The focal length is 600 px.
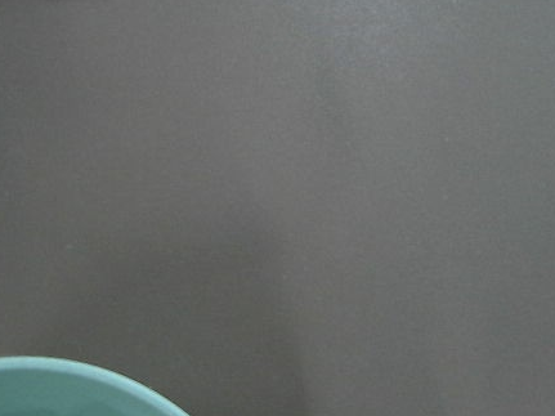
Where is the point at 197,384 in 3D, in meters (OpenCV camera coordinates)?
(-0.027, 0.059, 0.201)

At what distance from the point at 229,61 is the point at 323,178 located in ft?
0.188

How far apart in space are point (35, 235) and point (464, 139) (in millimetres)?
159

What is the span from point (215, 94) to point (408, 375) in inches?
4.74

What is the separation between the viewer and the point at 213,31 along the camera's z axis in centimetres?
22.6

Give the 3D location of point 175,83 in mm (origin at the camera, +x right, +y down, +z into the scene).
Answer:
(-38, -47, 221)

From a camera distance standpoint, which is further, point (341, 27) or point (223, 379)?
point (341, 27)

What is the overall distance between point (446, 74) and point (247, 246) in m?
0.099

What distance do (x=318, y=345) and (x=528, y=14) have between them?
0.150 m

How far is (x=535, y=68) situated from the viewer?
231mm

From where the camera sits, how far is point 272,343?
0.674 feet

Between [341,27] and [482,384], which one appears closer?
[482,384]

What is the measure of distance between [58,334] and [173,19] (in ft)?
0.406

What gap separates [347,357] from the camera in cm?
20.6

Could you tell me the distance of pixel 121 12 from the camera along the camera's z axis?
22.5cm

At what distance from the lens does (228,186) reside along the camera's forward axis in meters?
0.215

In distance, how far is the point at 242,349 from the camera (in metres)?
0.204

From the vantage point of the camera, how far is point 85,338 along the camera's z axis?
20.2 cm

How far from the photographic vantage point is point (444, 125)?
0.735ft

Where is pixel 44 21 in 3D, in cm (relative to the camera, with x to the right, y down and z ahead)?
(-9.0, -7.2, 22.2)
